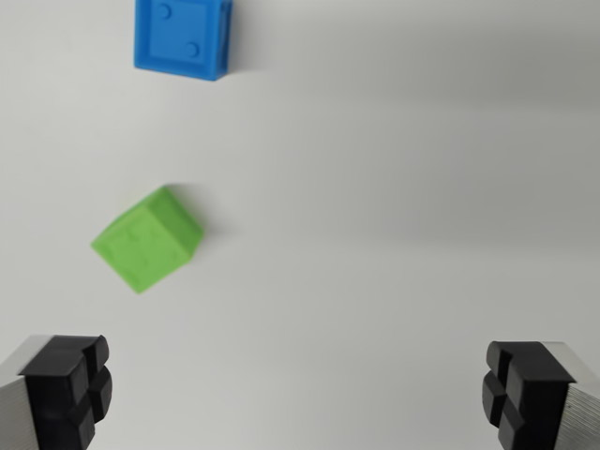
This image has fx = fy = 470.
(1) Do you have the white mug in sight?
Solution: No.
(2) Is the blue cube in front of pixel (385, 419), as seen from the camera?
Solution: Yes.
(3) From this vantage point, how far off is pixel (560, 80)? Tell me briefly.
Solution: Depth: 0.368 meters.
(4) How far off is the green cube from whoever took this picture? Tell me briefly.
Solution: Roughly 0.358 meters from the viewpoint.
